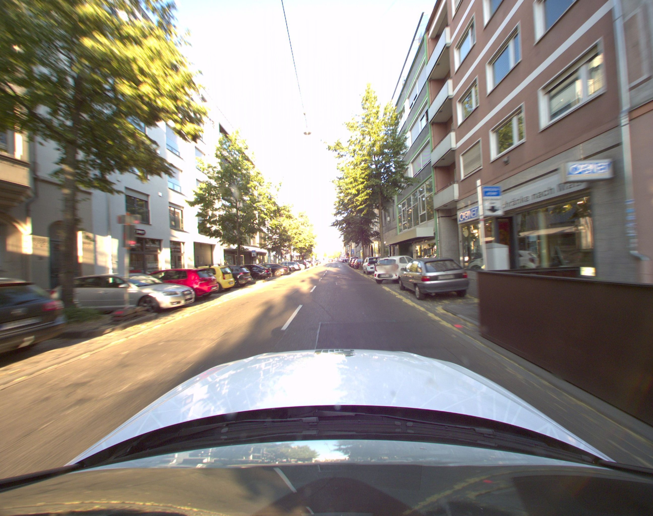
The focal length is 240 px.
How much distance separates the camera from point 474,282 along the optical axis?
4.66 meters

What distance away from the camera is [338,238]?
30210mm

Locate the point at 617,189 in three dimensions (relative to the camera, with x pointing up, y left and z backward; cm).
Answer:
(161, -692, -591)

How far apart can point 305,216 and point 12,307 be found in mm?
48275

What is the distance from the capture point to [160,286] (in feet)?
28.0

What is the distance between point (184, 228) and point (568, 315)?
23056 millimetres

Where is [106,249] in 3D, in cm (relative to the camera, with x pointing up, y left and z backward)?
(35, 1207, -1312)

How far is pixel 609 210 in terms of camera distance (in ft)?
20.0

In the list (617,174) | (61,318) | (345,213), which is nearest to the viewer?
(61,318)

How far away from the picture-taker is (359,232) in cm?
3240

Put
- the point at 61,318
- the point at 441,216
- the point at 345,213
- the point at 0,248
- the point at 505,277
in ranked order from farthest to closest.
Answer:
the point at 345,213 → the point at 441,216 → the point at 0,248 → the point at 61,318 → the point at 505,277

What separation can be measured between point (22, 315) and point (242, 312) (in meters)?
4.34

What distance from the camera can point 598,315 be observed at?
2477mm

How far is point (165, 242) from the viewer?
17672 mm

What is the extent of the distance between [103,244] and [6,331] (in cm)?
1122

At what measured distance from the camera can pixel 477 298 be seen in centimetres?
461

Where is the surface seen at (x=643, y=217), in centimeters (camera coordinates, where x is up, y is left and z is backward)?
(86, -700, -547)

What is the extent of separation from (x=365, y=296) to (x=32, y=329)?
8643 mm

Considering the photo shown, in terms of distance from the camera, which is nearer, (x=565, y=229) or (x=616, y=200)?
(x=616, y=200)

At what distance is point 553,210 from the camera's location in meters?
10.2

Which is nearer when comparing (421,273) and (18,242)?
(421,273)

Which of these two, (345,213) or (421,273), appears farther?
(345,213)

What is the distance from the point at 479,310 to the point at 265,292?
9901 mm
